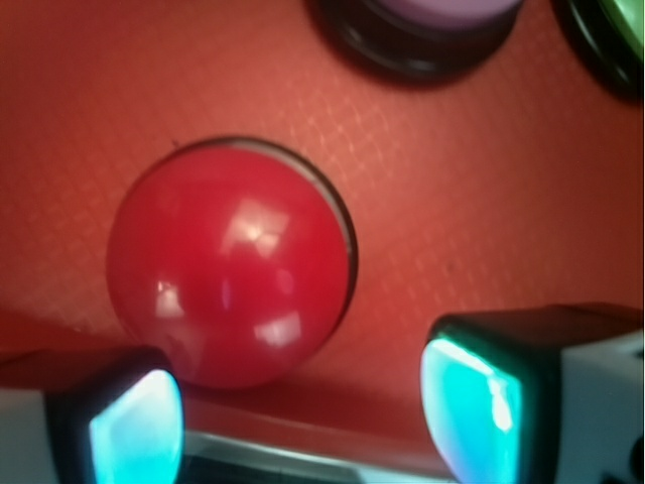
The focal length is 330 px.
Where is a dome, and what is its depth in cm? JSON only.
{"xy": [229, 286], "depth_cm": 9.1}
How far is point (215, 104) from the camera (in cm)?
12.3
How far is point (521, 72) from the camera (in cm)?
13.3
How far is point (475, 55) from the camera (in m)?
0.112
